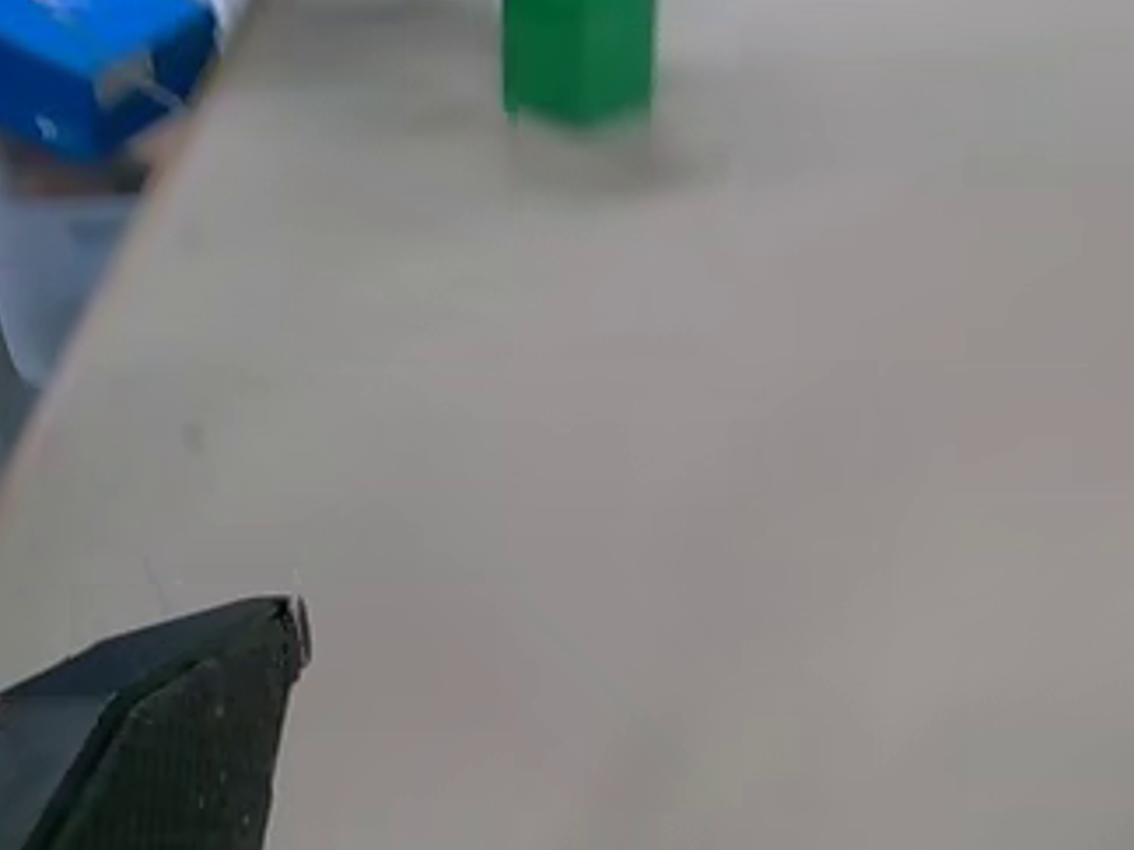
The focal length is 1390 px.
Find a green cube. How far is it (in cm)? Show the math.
Location: (575, 5)
Edges: (505, 36), (652, 36)
Apparent size = 652 - 505 = 147 px
Actual size ≈ 4.1 cm
Distance from the camera = focal length × actual size / apparent size = 1390 × 4.1 / 147 = 38.8 cm
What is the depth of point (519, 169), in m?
0.372
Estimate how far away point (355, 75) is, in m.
0.411
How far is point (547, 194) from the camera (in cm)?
36.2
